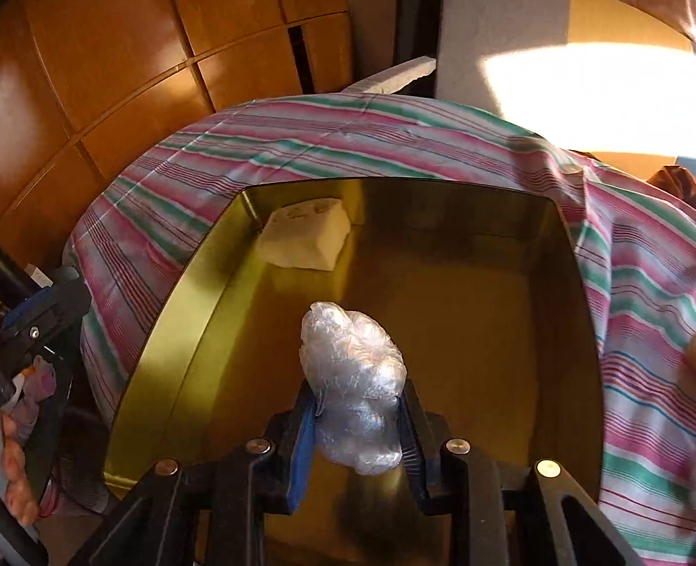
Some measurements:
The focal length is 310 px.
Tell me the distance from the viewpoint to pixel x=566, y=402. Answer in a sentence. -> Measured from the camera, pixel x=566, y=402 is 14.3 centimetres away.
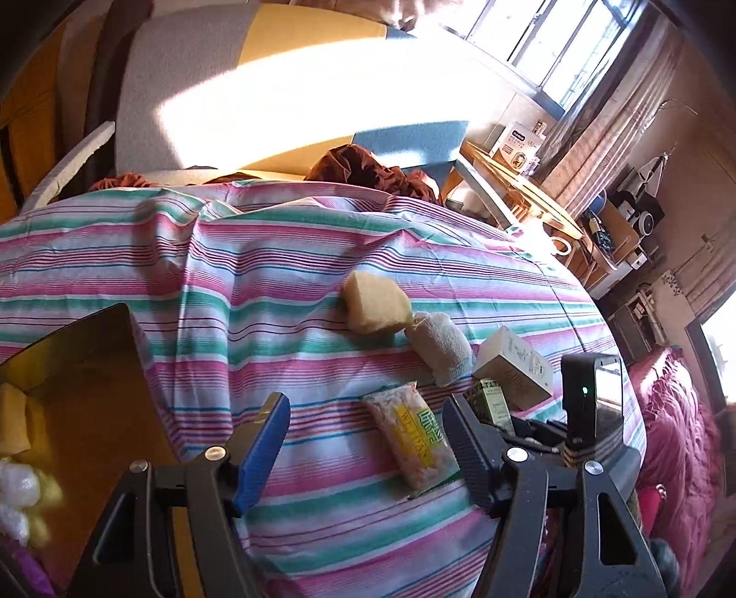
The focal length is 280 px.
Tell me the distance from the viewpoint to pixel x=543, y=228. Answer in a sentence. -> Measured from the camera, pixel x=543, y=228 is 97.2 centimetres away.
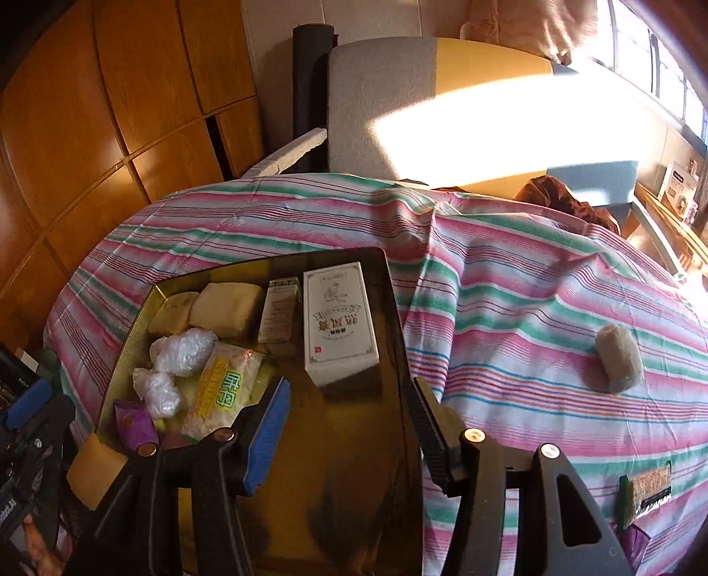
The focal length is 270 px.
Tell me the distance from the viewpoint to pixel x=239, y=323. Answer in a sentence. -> Measured from the camera, pixel x=239, y=323 is 24.7 centimetres away.
